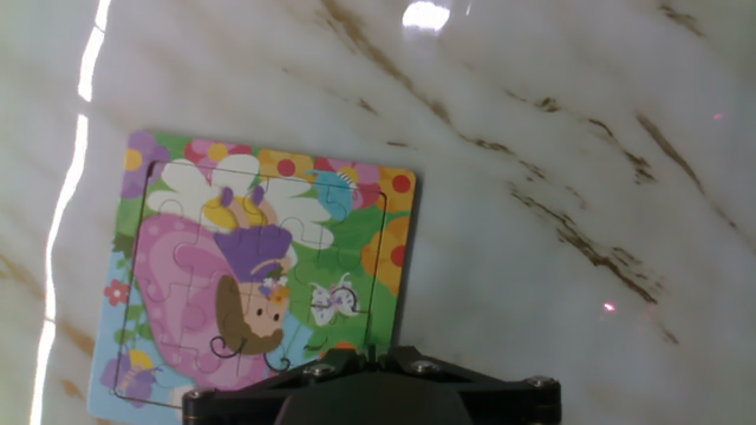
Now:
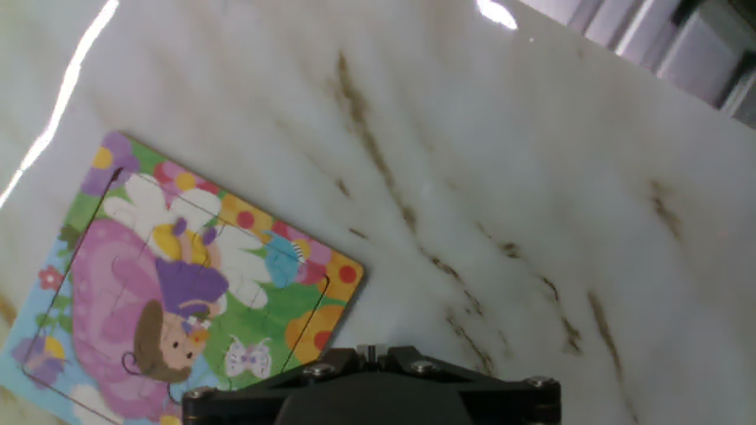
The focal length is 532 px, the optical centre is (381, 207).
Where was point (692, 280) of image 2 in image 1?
[731, 70]
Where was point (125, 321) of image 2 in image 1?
[203, 307]
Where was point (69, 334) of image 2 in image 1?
[151, 341]
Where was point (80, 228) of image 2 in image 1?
[132, 233]
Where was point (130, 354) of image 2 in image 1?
[217, 338]
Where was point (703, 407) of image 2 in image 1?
out of view
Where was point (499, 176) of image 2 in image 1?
[510, 41]
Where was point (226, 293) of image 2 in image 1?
[292, 244]
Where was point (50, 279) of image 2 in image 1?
[117, 293]
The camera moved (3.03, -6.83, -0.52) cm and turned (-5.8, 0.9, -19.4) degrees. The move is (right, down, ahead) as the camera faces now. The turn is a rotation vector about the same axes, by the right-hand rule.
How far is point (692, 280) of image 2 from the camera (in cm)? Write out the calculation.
Same point in image 1: (731, 70)
Lens distortion: small
Corrected for the turn = (731, 70) rotated by (5.8, -0.9, 19.4) degrees = (761, 140)
Shift in y = 140 - 280 = -140 px
Pixels from centre = 140 - 207 = -67 px
Depth = (focal length · move down - pixels from centre · move ahead) / shift = (532 · (-6.83) - (-67) · (-0.52)) / (-140) = (-3633.56 - 34.84) / (-140) = -3668.4 / (-140) = 26.2 cm
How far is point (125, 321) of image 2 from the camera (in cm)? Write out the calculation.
Same point in image 1: (203, 307)
Lens distortion: small
Corrected for the turn = (203, 307) rotated by (5.8, -0.9, 19.4) degrees = (181, 188)
Shift in y = 188 - 321 = -133 px
Pixels from centre = 188 - 207 = -19 px
Depth = (focal length · move down - pixels from centre · move ahead) / shift = (532 · (-6.83) - (-19) · (-0.52)) / (-133) = (-3633.56 - 9.88) / (-133) = -3643.44 / (-133) = 27.4 cm
